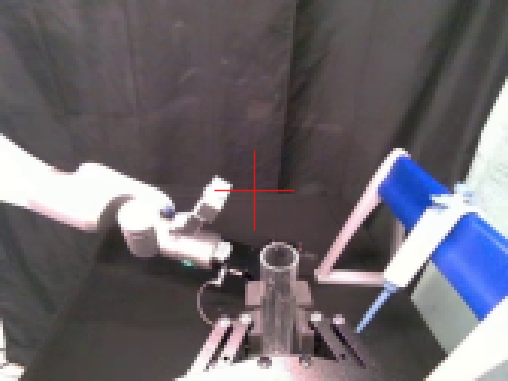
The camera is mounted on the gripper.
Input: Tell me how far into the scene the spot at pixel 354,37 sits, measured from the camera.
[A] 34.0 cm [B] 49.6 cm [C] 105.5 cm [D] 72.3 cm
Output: [D] 72.3 cm
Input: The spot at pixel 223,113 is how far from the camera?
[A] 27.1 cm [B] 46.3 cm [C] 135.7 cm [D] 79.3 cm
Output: [D] 79.3 cm
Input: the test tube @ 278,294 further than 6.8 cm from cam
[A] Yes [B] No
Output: [A] Yes
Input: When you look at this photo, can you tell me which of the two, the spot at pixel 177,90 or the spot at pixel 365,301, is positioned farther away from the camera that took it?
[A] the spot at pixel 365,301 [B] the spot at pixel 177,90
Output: [B] the spot at pixel 177,90
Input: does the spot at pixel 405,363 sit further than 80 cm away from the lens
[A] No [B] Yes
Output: [A] No
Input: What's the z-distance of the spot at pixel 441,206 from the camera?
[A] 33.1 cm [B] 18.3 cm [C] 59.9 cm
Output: [A] 33.1 cm
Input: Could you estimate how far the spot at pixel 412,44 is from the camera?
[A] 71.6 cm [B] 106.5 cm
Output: [A] 71.6 cm
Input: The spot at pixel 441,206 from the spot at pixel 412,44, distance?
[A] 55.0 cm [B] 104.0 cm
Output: [A] 55.0 cm
